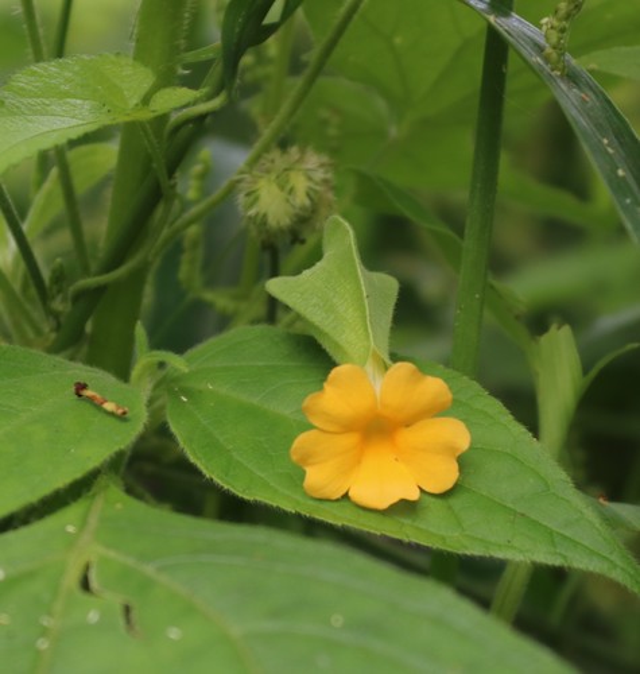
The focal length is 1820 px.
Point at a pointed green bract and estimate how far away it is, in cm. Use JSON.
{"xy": [342, 299], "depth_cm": 36.4}
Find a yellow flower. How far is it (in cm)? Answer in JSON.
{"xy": [379, 437], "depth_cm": 35.6}
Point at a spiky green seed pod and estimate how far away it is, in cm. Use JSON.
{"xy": [286, 194], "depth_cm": 40.8}
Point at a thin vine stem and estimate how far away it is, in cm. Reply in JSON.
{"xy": [481, 208], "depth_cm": 37.7}
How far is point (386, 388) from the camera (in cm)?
34.6
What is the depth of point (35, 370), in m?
0.363
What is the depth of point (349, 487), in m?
0.340
